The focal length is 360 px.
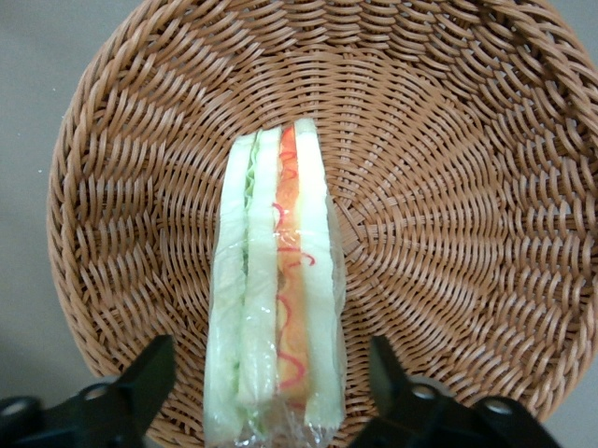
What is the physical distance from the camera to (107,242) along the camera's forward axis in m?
0.206

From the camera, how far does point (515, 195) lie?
0.694 feet

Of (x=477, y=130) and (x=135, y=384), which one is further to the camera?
(x=477, y=130)

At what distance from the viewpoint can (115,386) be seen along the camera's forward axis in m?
0.112

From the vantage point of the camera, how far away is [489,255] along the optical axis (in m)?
0.219

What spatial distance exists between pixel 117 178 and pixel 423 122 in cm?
18.0

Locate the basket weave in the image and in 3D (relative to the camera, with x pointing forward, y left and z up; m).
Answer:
(449,186), at (0.217, -0.089, 0.026)

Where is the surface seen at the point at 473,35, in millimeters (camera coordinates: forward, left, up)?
(181, -86, 97)

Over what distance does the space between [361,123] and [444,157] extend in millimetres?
54

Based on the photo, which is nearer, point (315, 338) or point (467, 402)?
point (315, 338)

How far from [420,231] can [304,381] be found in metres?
0.131

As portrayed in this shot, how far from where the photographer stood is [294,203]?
161mm

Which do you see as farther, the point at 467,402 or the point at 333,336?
the point at 467,402

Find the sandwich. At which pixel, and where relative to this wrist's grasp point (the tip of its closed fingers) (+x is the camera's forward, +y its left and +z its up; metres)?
[276, 300], offset (-0.027, -0.003, 0.026)

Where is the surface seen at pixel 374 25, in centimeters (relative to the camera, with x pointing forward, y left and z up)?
(19.6, -4.0, 11.1)

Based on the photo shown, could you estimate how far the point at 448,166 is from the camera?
0.711 feet

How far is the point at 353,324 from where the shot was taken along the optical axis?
9.07 inches

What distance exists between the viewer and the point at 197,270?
0.229 meters

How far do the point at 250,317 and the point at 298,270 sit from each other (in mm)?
26
